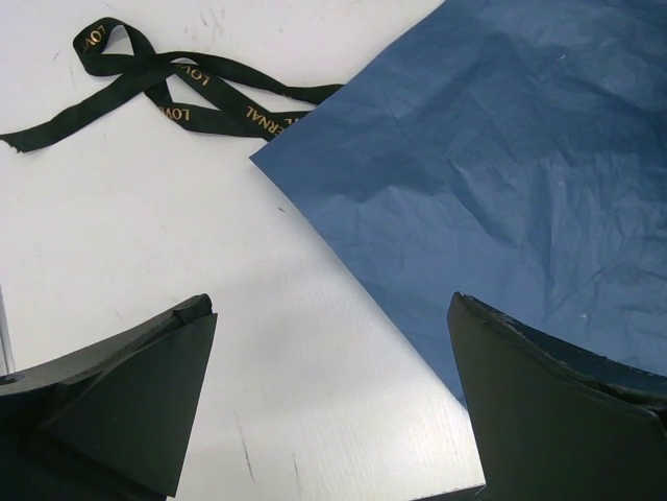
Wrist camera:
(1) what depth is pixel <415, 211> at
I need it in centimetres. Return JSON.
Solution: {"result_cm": 34.9}
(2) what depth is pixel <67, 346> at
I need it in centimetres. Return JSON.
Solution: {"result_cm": 38.7}
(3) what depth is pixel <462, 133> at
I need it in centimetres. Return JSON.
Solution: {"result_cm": 35.8}
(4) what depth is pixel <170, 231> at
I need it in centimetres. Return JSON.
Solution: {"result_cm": 38.5}
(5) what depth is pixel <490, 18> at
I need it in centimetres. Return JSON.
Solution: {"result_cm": 36.7}
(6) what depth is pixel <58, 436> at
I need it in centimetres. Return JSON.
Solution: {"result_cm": 6.5}
